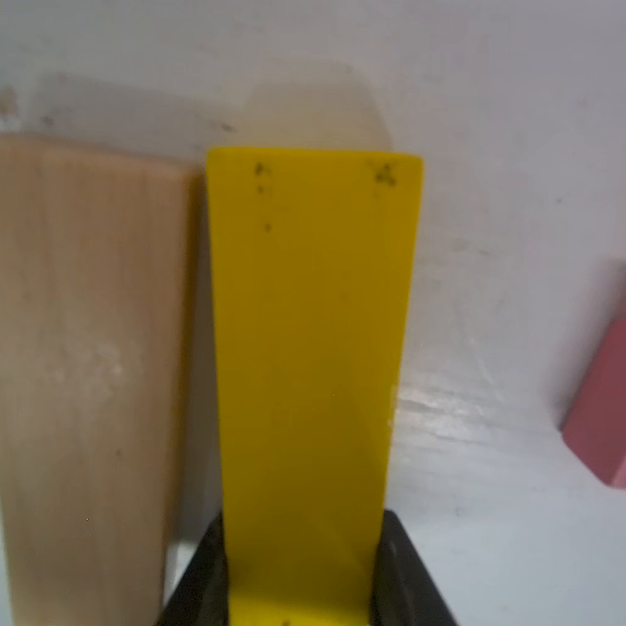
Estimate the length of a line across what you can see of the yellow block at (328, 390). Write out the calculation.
Physical size ≈ 2.9 cm
Opposite edges: (218, 390), (396, 390)
Apparent size = 396 − 218 = 178 px
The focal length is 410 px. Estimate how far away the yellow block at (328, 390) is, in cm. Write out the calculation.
Depth = focal length × physical size / apparent size = 410 × 2.9 / 178 = 6.7 cm
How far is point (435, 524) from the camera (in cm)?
9.0
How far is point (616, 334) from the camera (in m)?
0.075
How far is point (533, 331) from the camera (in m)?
0.075
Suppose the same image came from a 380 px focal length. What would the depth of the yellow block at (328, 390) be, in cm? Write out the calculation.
Depth = focal length × physical size / apparent size = 380 × 2.9 / 178 = 6.2 cm
